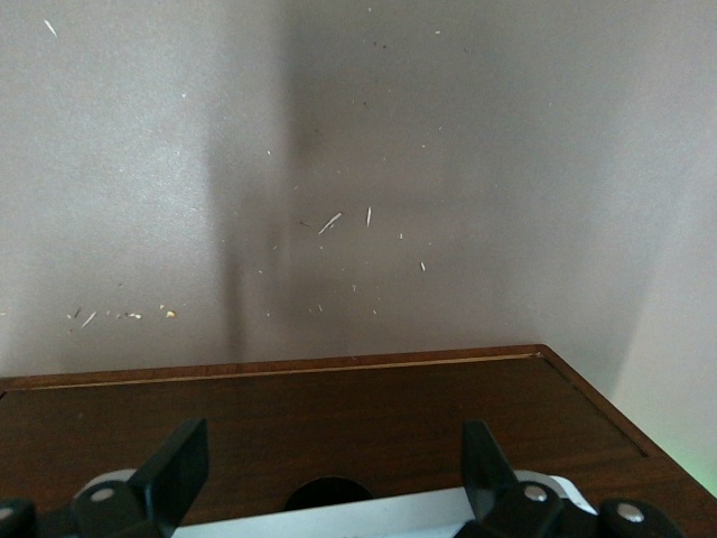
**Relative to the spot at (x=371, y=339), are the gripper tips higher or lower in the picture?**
Lower

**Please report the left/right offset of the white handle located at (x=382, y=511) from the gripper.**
Right 1.7 centimetres

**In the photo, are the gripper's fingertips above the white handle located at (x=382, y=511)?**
Yes

